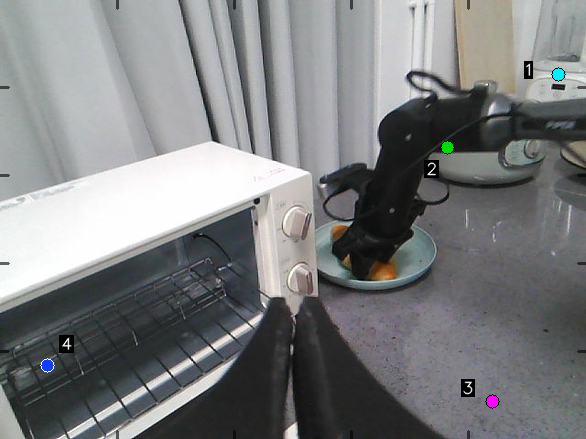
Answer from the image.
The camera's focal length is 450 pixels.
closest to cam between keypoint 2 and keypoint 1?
The closer one is keypoint 2.

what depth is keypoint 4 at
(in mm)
It's roughly 492 mm from the lens.

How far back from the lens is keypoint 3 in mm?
Roughly 453 mm.

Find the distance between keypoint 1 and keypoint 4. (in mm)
My estimate is 1219 mm.

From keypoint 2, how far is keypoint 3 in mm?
Somewhere around 257 mm.

